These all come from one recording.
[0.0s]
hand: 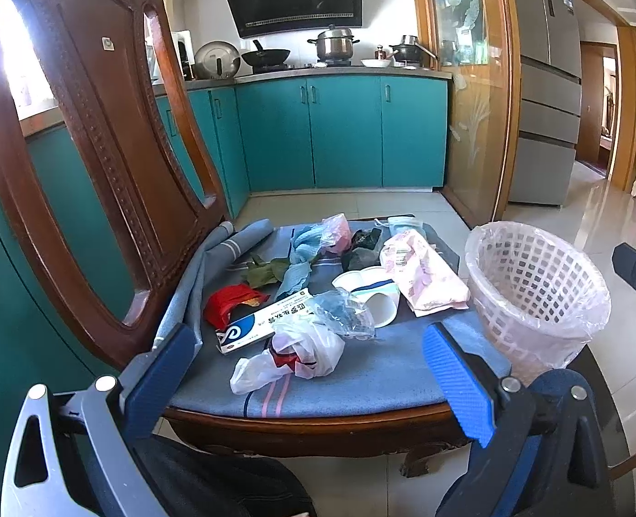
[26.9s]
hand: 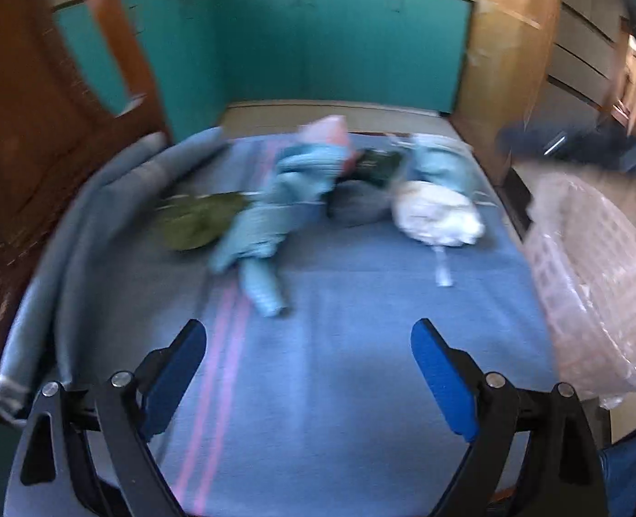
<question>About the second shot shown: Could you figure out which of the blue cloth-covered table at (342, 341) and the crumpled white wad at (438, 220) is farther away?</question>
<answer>The crumpled white wad.</answer>
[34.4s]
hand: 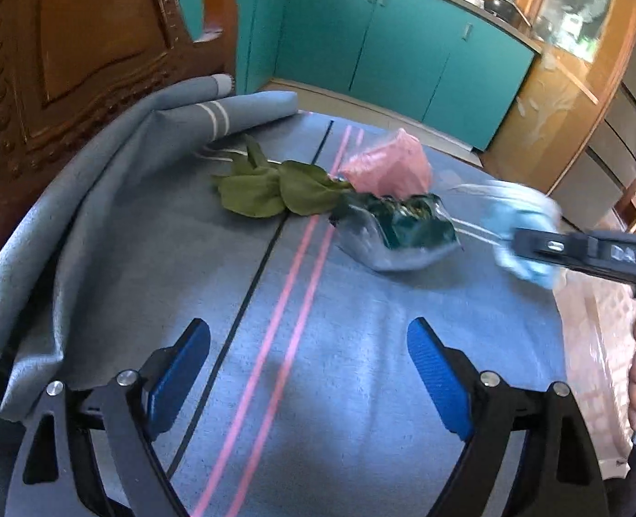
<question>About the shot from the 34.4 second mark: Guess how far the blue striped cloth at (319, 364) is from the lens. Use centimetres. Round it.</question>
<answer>15 cm.</answer>
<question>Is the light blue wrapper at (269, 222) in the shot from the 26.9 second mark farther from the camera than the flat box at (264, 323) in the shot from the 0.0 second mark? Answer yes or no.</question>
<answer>No.</answer>
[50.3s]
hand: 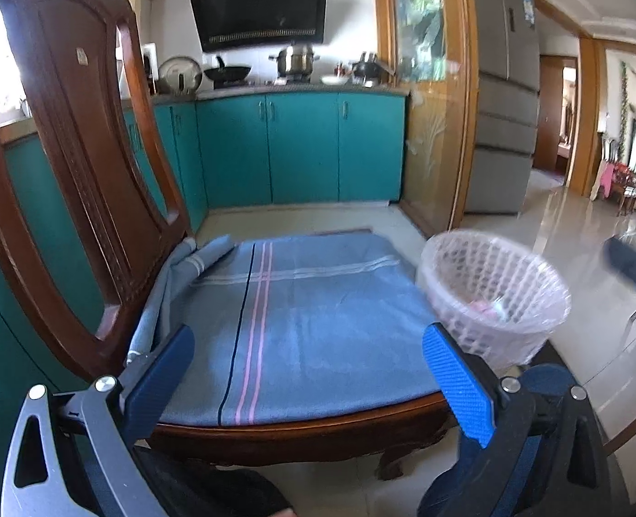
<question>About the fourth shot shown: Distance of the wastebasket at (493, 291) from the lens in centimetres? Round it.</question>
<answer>53 cm.</answer>
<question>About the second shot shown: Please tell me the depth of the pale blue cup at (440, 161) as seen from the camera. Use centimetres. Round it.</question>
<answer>24 cm.</answer>
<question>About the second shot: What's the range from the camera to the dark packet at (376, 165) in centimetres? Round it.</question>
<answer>21 cm.</answer>
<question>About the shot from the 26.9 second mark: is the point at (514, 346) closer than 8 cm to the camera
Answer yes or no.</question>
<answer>No.</answer>
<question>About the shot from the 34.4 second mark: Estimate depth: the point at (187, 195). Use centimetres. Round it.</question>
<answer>20 cm.</answer>
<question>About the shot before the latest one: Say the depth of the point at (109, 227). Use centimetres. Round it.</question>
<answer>17 cm.</answer>
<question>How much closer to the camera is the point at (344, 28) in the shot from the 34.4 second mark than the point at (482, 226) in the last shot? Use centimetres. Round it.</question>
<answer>62 cm.</answer>
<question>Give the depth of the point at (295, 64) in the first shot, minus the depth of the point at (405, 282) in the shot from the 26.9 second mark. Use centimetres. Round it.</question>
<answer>149 cm.</answer>
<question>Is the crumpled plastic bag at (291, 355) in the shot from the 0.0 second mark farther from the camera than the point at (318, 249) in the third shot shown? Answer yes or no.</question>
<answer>Yes.</answer>
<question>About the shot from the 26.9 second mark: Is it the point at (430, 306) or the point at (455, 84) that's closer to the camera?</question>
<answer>The point at (430, 306).</answer>
